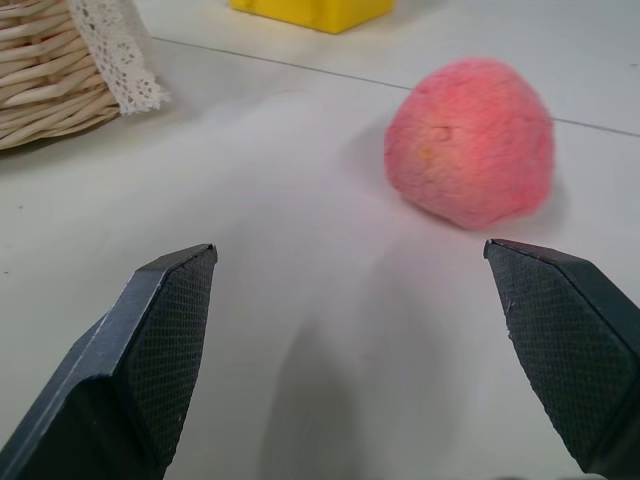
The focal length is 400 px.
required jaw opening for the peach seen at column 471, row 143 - 2.5 inches
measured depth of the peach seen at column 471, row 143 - 5.4 inches
